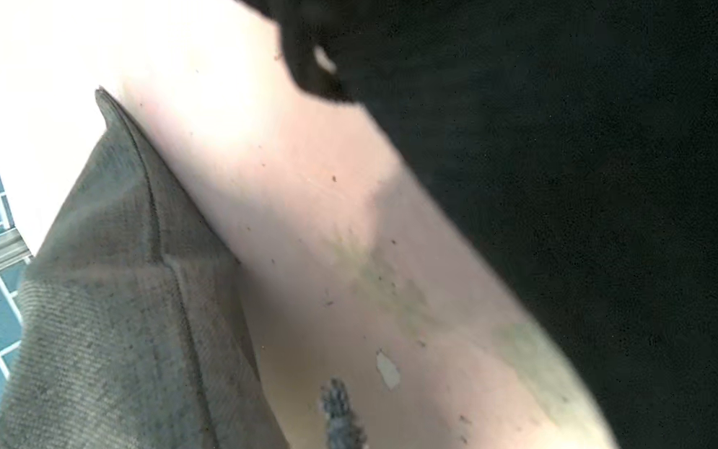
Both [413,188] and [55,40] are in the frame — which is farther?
[55,40]

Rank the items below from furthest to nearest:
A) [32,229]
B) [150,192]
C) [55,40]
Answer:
[32,229], [55,40], [150,192]

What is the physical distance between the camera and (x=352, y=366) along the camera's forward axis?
159 millimetres

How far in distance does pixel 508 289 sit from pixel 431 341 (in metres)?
0.03

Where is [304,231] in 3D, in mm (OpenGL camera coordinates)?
(-16, -2, -145)

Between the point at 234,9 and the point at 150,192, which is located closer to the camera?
the point at 234,9

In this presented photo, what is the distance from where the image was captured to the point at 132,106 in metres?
0.20

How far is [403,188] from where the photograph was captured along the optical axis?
4.30 inches

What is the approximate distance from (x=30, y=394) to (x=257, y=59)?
0.10 m

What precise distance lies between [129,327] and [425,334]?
8.1 centimetres

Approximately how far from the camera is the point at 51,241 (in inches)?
6.34

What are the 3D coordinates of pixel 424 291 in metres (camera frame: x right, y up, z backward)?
(0.016, -0.015, -0.119)

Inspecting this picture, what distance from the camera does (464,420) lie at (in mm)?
131

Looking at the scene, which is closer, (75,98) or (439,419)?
(439,419)

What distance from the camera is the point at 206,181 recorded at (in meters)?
0.18

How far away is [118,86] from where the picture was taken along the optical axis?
0.656ft

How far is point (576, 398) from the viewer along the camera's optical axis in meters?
0.10

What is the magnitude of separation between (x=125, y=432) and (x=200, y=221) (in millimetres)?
82

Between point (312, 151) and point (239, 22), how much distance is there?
38 millimetres

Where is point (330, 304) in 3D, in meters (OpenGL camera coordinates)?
(-0.009, -0.023, -0.153)

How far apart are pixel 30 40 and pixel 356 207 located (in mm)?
248

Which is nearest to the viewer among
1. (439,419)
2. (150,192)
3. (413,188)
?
(413,188)

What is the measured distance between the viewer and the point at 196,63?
0.15 metres
